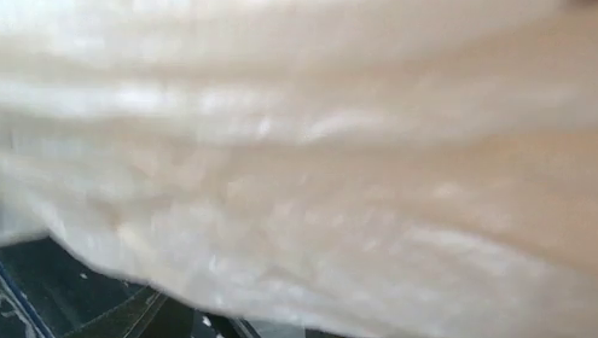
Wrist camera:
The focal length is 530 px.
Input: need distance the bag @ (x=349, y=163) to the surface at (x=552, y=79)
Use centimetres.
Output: 5.0 cm
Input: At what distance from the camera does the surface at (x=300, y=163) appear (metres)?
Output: 0.131 m
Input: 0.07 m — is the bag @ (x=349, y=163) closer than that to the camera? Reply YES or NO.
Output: NO
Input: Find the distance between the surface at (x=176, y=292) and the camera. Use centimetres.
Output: 12.2 cm
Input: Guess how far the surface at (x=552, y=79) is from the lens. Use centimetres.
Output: 12.7 cm
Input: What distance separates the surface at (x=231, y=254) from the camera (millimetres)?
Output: 129 mm
